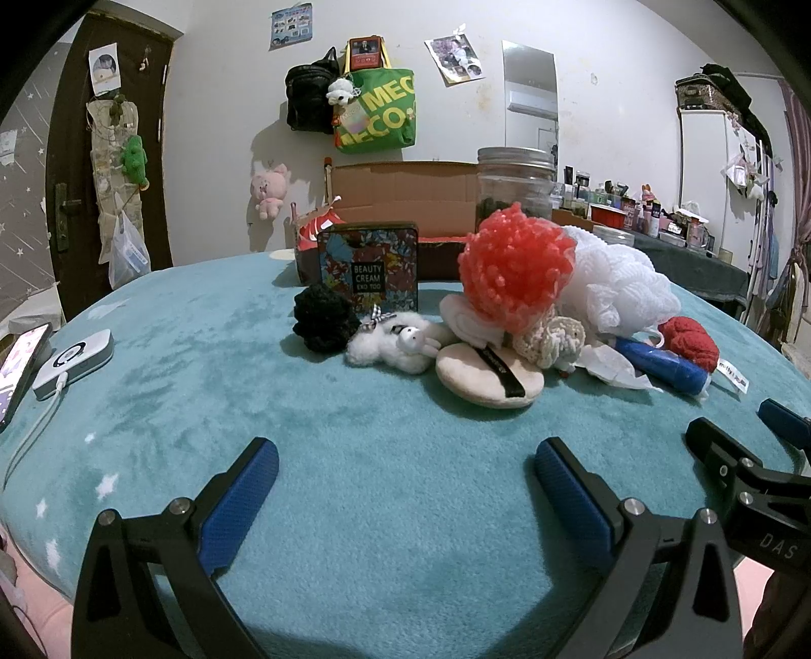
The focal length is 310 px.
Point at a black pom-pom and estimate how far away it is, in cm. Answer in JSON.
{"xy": [324, 324], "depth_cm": 16.7}
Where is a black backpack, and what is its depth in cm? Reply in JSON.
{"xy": [306, 101], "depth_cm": 88.0}
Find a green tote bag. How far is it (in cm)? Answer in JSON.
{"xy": [377, 114], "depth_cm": 93.4}
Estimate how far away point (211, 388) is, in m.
0.144
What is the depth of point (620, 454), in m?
0.104
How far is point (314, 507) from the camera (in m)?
0.090
